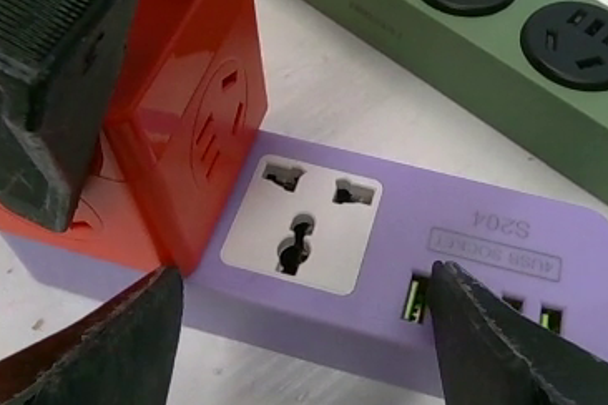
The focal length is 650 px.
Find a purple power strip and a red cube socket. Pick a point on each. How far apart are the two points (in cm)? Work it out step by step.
Purple power strip: pixel (542, 253), depth: about 16.0 cm
Red cube socket: pixel (188, 107), depth: about 12.7 cm
Offset across the image: about 8.6 cm
Depth offset = 16.0 - 12.7 = 3.3 cm
Distance = sqrt(offset across the image^2 + depth offset^2) = sqrt(8.6^2 + 3.3^2) = 9.2 cm
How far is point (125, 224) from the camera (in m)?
0.130
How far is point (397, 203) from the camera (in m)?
0.168
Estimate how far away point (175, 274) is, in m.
0.141
